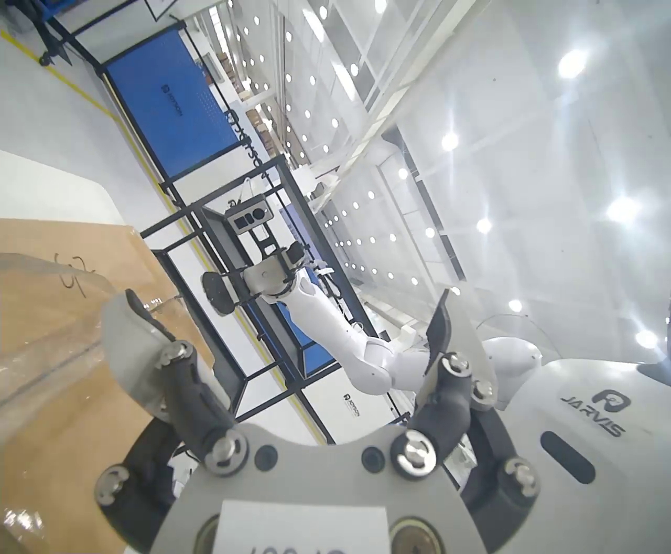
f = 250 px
Out of the point at (x=362, y=95) and the point at (x=192, y=551), the one further from the camera is the point at (x=362, y=95).
The point at (x=121, y=325) sits 0.08 m from the camera.
The distance from the camera to the point at (x=586, y=137) is 3.08 m.
The camera is separated from the point at (x=513, y=52) by 3.15 m.
Of the point at (x=381, y=203) and the point at (x=152, y=153), the one with the larger depth is the point at (x=381, y=203).
